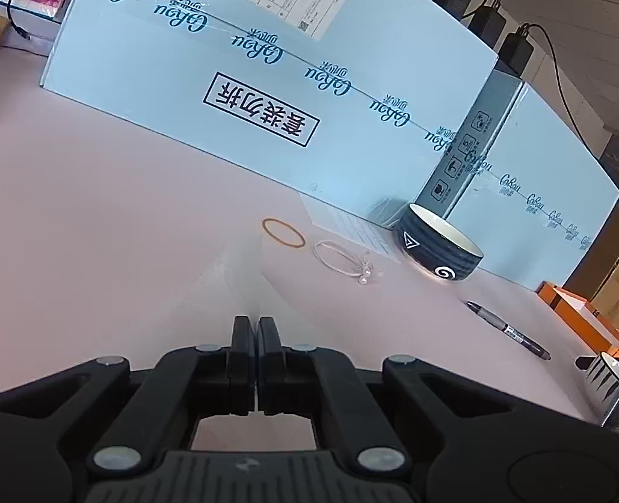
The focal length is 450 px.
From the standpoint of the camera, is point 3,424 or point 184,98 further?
point 184,98

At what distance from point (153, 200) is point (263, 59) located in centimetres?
22.2

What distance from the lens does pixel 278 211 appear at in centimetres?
43.6

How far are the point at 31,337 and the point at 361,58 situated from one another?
440mm

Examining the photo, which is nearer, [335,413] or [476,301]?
[335,413]

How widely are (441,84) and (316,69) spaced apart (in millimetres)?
163

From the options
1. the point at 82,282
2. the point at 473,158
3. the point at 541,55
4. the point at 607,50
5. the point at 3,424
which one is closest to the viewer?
the point at 3,424

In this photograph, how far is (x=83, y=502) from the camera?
0.164 ft

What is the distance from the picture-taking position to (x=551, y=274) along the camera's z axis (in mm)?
840

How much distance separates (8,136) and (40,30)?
1.046ft

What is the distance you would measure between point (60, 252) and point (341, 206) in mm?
399

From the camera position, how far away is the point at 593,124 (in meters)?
5.54

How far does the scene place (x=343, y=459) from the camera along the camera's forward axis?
0.213 feet

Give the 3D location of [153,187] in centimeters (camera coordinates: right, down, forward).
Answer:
(-12.1, -5.0, 33.5)

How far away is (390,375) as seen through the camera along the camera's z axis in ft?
0.32

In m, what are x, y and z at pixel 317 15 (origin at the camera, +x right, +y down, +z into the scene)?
(0.014, -0.249, 0.434)

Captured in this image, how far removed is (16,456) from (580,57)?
18.541ft

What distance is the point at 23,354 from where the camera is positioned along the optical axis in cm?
14.6

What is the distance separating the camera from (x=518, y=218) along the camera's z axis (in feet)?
2.28

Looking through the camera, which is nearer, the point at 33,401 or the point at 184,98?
the point at 33,401

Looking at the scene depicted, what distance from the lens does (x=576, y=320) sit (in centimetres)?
76.6

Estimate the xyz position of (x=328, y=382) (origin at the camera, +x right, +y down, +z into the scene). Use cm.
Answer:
(0.4, 2.7, 9.0)

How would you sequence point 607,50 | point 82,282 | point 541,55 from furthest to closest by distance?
point 541,55 → point 607,50 → point 82,282
